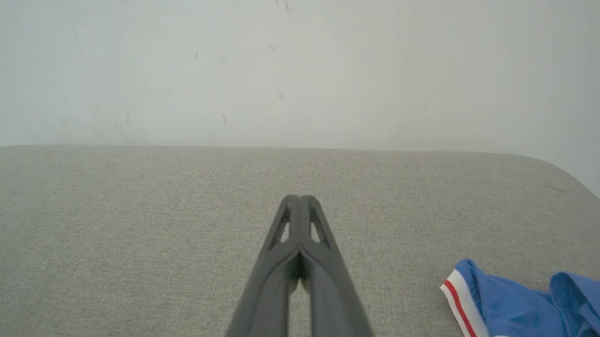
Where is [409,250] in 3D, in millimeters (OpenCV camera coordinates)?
(99, 74, 271)

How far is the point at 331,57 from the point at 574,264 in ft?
1.460

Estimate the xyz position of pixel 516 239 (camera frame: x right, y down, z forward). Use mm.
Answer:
(207, 68, 283)

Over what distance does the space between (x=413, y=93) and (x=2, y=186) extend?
657 millimetres

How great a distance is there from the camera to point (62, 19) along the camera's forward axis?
1.883 feet

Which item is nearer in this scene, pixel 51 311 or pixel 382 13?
pixel 51 311

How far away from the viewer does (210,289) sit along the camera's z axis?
244 millimetres

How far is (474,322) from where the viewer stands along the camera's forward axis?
0.670ft

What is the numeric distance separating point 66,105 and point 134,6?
11.76 inches

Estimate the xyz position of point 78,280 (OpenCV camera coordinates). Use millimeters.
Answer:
(-191, 97, 256)

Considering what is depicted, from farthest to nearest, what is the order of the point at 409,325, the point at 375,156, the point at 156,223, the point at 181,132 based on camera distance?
the point at 181,132 > the point at 375,156 > the point at 156,223 > the point at 409,325

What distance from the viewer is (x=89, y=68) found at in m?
0.618

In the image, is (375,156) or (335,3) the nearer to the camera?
(375,156)

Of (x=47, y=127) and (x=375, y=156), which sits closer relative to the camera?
(x=375, y=156)

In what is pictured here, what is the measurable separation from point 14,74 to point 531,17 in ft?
3.369

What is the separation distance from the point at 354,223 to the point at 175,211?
0.193m

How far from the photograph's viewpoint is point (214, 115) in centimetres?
63.2

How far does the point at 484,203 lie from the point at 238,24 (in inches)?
18.95

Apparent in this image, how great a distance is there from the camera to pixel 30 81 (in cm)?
65.3

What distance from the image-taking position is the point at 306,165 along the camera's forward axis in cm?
41.3

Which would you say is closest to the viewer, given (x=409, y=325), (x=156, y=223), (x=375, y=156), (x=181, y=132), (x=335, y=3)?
(x=409, y=325)

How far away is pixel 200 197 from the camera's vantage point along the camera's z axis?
35.3 cm

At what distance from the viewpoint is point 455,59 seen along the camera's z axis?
512mm
